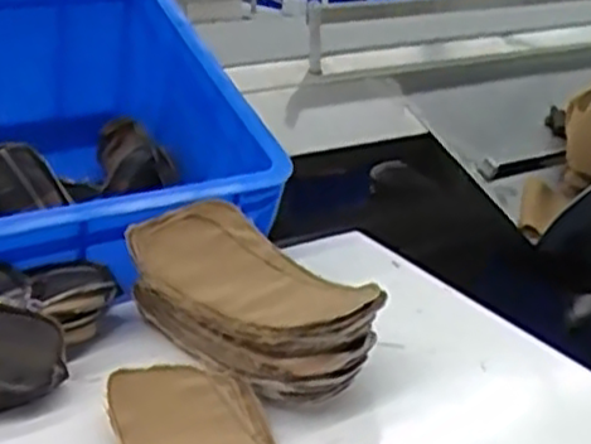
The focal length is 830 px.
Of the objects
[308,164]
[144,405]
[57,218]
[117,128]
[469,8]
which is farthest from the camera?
[469,8]

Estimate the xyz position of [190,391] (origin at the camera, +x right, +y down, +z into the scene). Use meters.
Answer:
(-0.063, 0.102, 0.503)

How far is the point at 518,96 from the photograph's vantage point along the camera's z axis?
122.5 centimetres

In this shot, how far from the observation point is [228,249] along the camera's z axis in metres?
0.613

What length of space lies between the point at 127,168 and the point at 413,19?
1.989ft

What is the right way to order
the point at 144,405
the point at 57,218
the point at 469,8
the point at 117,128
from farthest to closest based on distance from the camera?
the point at 469,8
the point at 117,128
the point at 57,218
the point at 144,405

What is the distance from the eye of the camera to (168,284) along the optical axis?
57.5 cm

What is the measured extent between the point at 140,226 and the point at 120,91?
0.363 meters

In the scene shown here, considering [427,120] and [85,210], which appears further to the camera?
[427,120]

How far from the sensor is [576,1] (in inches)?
54.44

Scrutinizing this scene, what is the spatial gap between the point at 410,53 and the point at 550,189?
1.073 feet

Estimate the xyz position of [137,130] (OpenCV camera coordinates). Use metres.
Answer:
(-0.163, -0.095, 0.860)

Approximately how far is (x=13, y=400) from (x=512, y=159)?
79.4 centimetres

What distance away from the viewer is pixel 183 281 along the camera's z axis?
59.2 cm

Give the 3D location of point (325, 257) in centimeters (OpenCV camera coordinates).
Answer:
(2.6, 3.1, 73.1)

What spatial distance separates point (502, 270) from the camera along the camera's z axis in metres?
1.293

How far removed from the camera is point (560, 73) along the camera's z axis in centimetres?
129.3

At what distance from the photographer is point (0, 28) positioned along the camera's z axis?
846 mm

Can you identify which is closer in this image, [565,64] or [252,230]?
[252,230]

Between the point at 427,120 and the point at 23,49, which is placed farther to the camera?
the point at 427,120

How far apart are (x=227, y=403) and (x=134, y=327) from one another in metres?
0.126

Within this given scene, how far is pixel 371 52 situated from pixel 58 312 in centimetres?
75.7

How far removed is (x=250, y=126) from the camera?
2.329 ft
